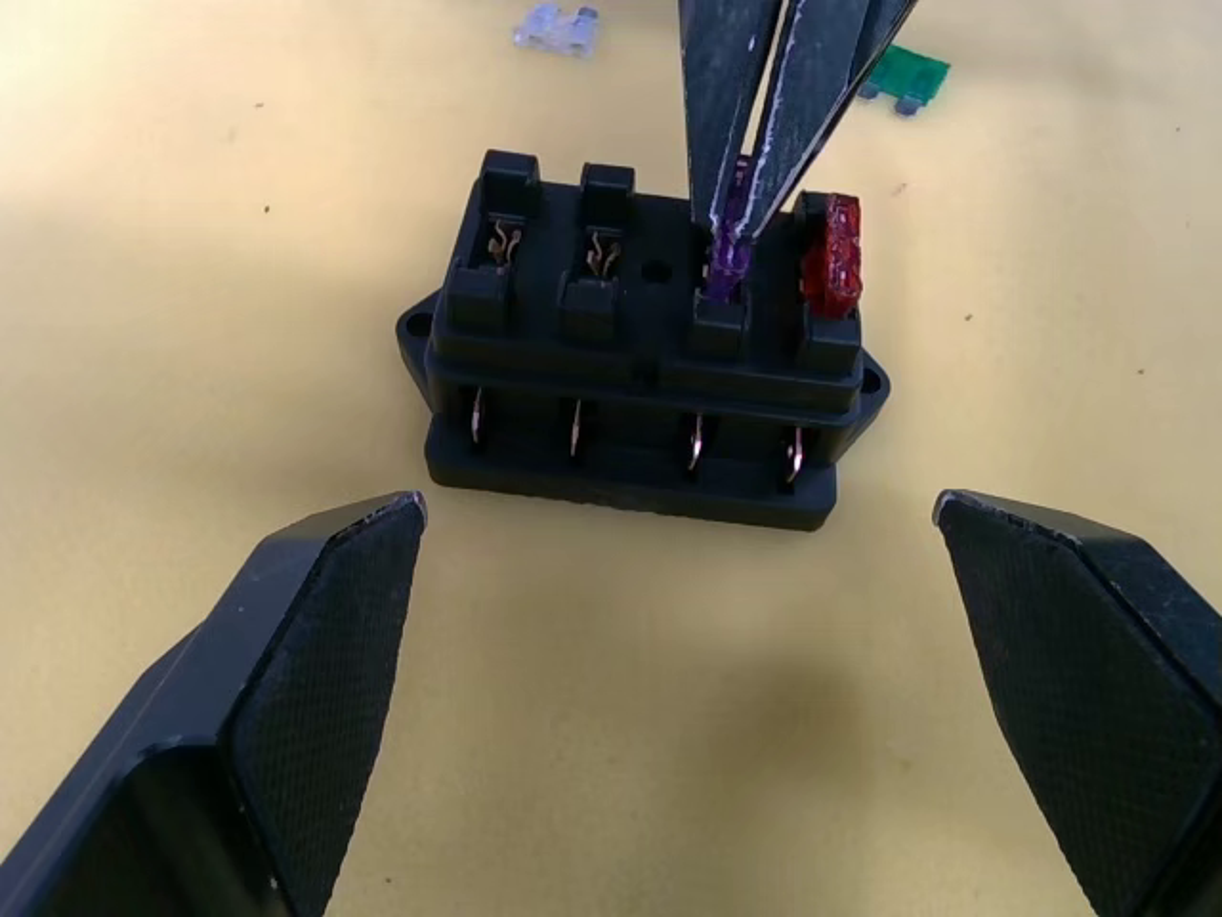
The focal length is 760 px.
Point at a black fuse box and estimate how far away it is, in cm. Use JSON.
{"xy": [579, 371], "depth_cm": 11.1}
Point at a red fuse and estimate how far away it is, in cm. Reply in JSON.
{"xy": [833, 258], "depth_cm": 10.8}
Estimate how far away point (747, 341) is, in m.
0.109
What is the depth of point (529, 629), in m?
0.113
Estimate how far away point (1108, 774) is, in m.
0.067
